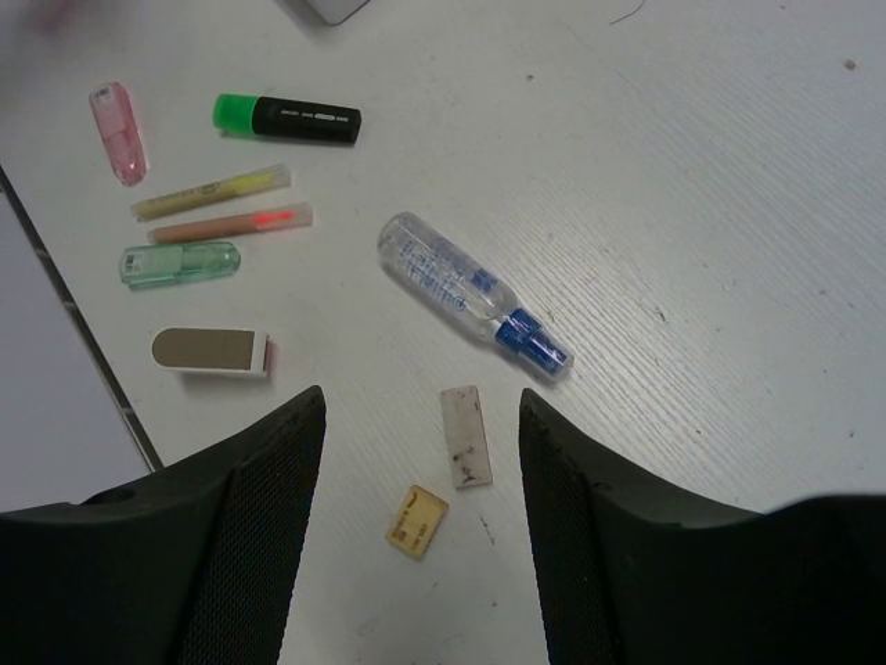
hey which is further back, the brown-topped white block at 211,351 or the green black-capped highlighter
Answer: The green black-capped highlighter
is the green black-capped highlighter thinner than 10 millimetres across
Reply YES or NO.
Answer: NO
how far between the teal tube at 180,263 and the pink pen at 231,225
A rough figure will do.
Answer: 43 millimetres
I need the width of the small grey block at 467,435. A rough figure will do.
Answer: 22 millimetres
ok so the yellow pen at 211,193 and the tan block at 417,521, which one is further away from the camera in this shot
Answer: The yellow pen
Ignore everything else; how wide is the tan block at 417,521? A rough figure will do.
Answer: 22 millimetres
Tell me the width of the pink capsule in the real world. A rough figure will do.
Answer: 25 millimetres
